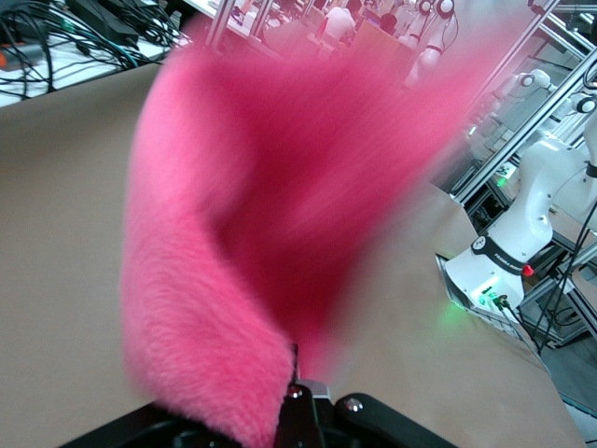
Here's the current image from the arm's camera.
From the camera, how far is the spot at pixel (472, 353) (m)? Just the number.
0.742
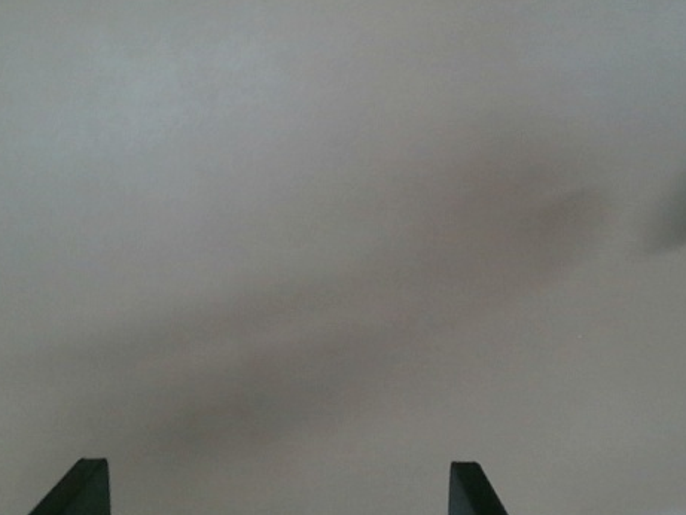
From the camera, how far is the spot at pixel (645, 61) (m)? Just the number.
0.624
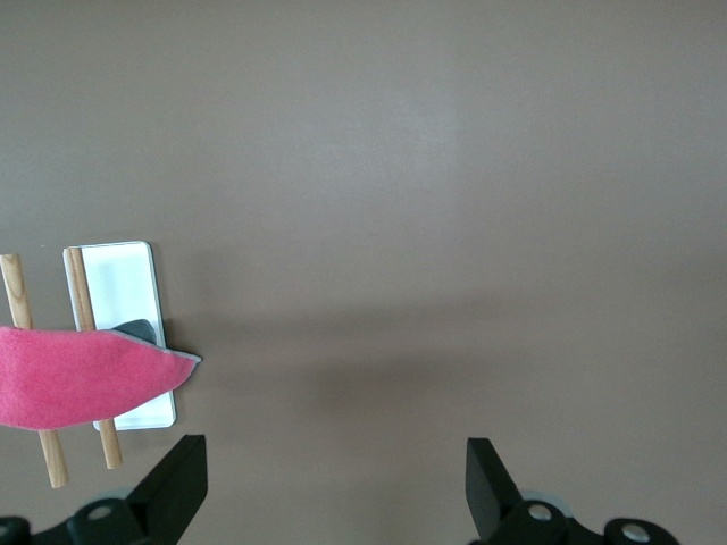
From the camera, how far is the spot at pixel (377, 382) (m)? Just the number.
0.556
